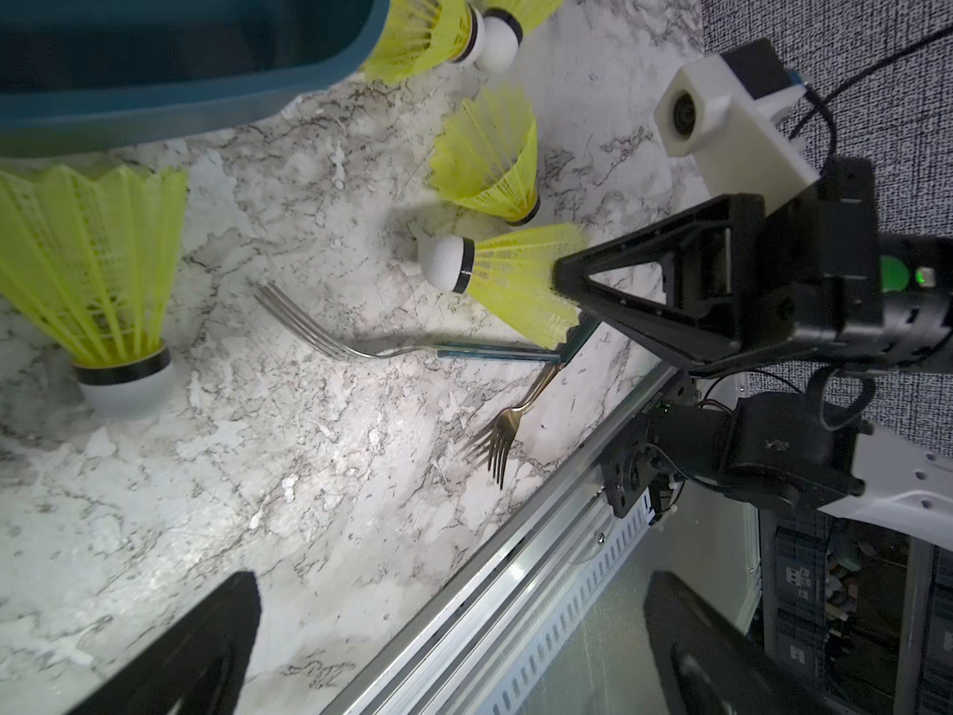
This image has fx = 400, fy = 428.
With the camera turned upside down around its lens axis, which side of the silver fork seen at [280, 306] would the corner shuttlecock seen at [502, 33] be on, right or left?
left
When handing tools across in bottom-to-top image order, which of the neon yellow shuttlecock seen at [498, 269] or the corner shuttlecock seen at [502, 33] passes over last?
the corner shuttlecock
Seen by the camera, which item is not farther left, the silver fork seen at [280, 306] or the neon yellow shuttlecock seen at [498, 269]?
the neon yellow shuttlecock
If you slide a card upward over the picture from the bottom, which of the corner shuttlecock seen at [502, 33] or the neon yellow shuttlecock seen at [498, 269] disappears sooner?
the neon yellow shuttlecock
